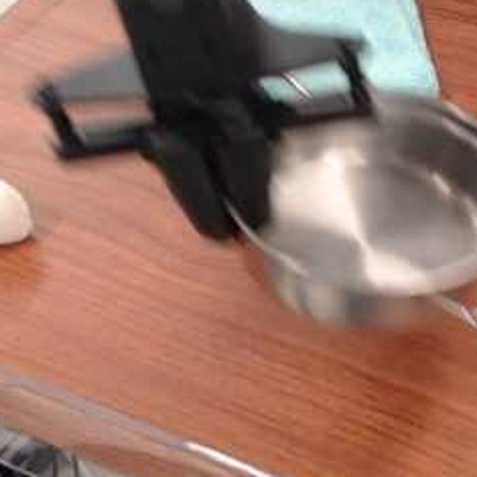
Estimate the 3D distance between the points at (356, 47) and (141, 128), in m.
0.073
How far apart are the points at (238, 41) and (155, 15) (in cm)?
3.0
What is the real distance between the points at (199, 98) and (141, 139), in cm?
3.2
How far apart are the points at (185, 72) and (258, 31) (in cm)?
3.2
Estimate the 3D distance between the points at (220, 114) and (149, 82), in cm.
2.9
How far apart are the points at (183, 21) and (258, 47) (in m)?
0.033
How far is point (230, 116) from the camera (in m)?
0.382
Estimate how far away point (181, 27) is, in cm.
34.8
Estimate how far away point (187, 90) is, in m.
0.364
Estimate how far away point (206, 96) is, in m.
0.363
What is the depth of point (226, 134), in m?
0.386
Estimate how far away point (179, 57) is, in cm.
35.5
